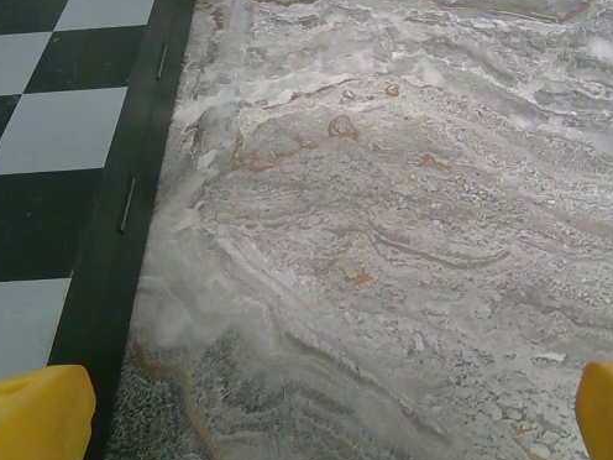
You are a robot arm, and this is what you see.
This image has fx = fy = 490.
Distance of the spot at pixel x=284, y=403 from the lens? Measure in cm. I'd say 15.1 centimeters.
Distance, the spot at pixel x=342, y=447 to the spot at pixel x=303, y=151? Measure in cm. About 11.8 centimeters apart.
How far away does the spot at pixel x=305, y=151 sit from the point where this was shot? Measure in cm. The camera is 20.9 centimeters from the spot at pixel x=305, y=151.
